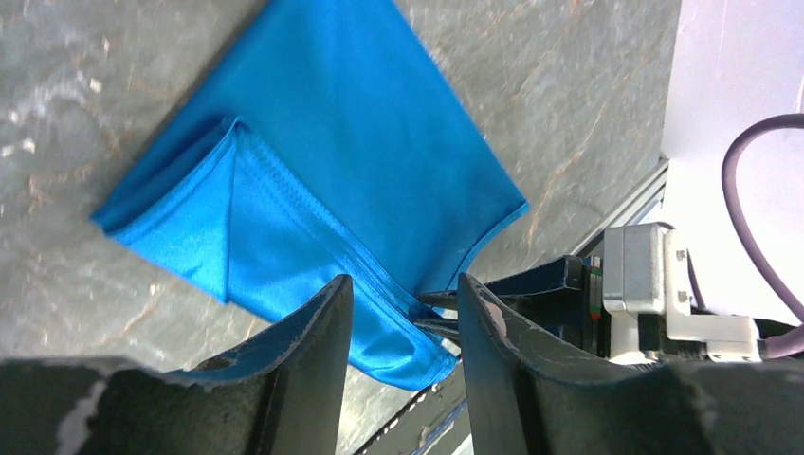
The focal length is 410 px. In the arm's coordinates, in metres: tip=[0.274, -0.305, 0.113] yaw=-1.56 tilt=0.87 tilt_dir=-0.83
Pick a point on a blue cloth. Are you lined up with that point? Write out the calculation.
Blue cloth: at (319, 172)
Where the gripper would land, going straight down: (284, 218)
Gap right in the picture ≈ 0.024 m
Gap up in the picture ≈ 0.020 m
Picture right, in the arm's axes = (cos(yaw), sin(yaw)) = (cos(-1.56), sin(-1.56)) = (0.011, -1.000)
Picture up, in the arm's axes = (-sin(yaw), cos(yaw)) = (1.000, 0.011)
Move = gap right × picture right + gap up × picture up = 0.024 × (0.011, -1.000) + 0.020 × (1.000, 0.011) = (0.020, -0.024) m
Goal = tip + move = (0.274, -0.305) + (0.020, -0.024) = (0.294, -0.329) m
Length of the move = √(0.020² + (-0.024)²) = 0.031 m
Lined up (within 0.02 m)? 0.031 ≥ 0.02, so no
